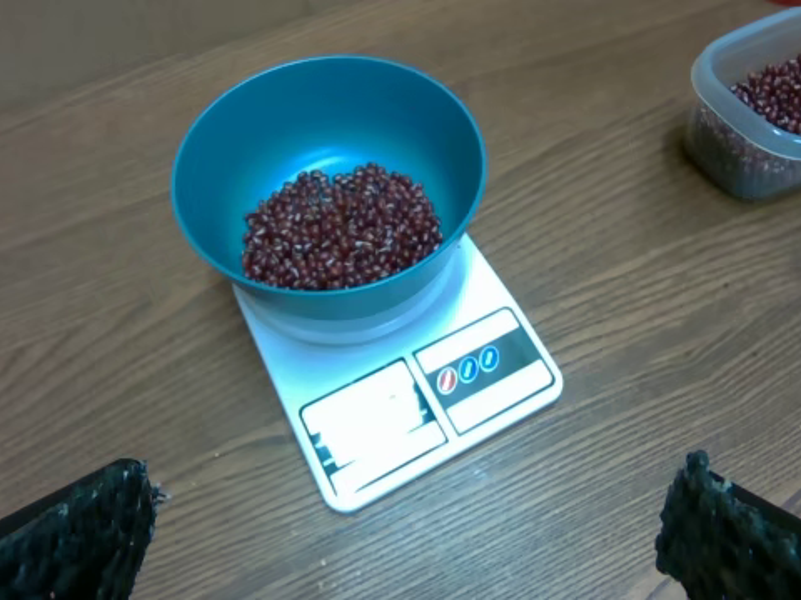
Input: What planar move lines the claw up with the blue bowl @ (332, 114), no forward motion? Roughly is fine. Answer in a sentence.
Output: The in-plane displacement between the gripper axis and the blue bowl @ (332, 114) amounts to 6 cm to the left and 3 cm up.
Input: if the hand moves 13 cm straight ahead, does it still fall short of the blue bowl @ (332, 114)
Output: yes
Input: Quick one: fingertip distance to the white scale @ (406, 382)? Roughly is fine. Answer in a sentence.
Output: From the end effector fingertips to the white scale @ (406, 382) it is 22 cm.
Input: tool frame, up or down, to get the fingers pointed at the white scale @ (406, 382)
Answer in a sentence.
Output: In the gripper frame, pointing straight at the white scale @ (406, 382) requires the gripper to move down.
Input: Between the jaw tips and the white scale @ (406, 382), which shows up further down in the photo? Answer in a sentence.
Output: In the photo, the jaw tips appear further down.
